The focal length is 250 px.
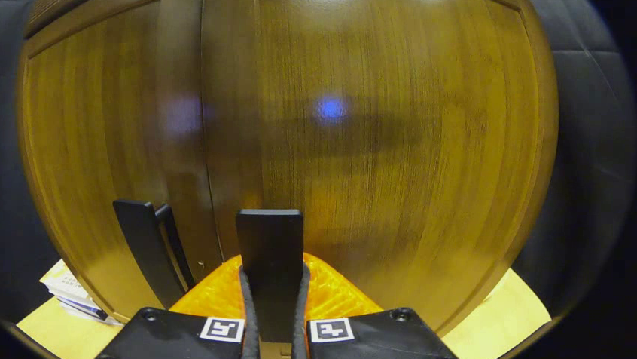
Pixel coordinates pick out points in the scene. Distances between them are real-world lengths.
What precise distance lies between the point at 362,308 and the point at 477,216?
125 mm

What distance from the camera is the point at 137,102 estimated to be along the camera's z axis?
112 millimetres

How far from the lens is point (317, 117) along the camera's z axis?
123 mm

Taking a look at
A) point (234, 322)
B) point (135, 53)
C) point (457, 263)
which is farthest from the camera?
point (457, 263)

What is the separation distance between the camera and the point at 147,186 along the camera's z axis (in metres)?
0.133

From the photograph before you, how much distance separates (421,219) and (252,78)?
143 mm

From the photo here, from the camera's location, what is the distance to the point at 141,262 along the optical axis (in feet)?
0.389

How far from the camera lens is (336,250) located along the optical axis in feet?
0.516

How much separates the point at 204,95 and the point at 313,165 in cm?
7.5

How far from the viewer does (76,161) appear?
0.402 ft

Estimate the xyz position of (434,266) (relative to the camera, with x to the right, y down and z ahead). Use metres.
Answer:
(0.097, 0.082, 0.172)

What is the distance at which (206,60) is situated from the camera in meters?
0.106

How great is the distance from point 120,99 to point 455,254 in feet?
0.919

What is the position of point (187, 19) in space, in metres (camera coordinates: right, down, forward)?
(-0.072, -0.103, 0.094)

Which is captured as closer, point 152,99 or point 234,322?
point 234,322

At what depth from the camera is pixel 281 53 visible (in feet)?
0.356

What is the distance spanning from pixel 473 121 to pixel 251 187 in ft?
0.475

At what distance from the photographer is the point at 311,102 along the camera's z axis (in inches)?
4.72

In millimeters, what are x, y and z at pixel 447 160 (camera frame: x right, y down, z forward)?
(81, -11, 136)

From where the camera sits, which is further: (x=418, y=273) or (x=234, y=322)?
(x=418, y=273)

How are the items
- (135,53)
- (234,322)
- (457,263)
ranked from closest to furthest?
(234,322), (135,53), (457,263)

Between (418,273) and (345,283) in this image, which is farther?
(418,273)

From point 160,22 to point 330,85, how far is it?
0.115 m
